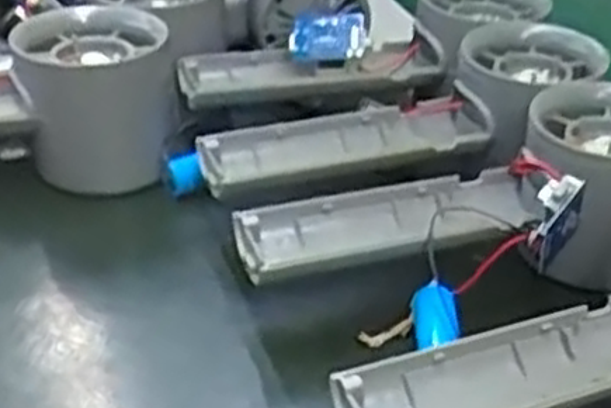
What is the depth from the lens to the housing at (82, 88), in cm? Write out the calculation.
Edges: (96, 4), (96, 195)
Actual size across the line of sight ≈ 7.6 cm
Size in the image = 195 − 4 = 191 px
Focal length ≈ 1010 px
Depth = focal length × actual size ÷ size in the image = 1010 × 7.6 ÷ 191 = 40.2 cm
